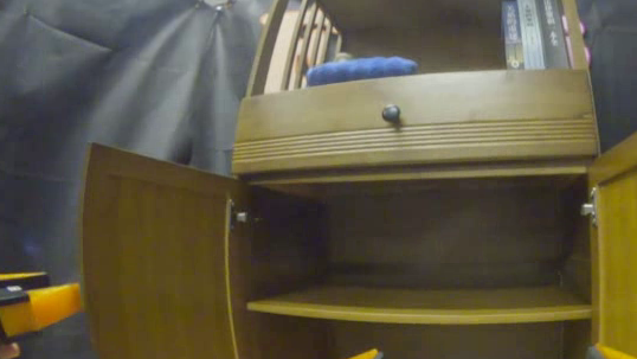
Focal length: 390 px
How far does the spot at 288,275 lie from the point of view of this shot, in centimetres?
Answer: 73.3 centimetres
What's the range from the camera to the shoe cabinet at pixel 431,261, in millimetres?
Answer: 821 millimetres
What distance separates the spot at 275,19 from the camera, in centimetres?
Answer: 72.9 centimetres
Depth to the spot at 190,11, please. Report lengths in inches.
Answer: 41.8 inches
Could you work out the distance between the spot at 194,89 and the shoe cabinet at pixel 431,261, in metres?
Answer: 0.856 metres
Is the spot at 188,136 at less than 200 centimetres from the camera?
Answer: Yes
